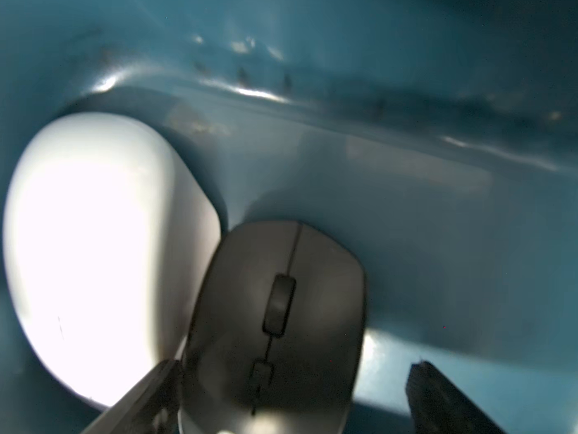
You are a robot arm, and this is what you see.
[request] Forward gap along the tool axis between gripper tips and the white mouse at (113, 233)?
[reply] Around 0.7 cm
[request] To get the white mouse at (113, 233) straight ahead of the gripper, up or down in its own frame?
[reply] Up
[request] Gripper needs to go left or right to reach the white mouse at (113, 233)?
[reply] Left
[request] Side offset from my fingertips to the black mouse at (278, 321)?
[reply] 0.7 cm to the left
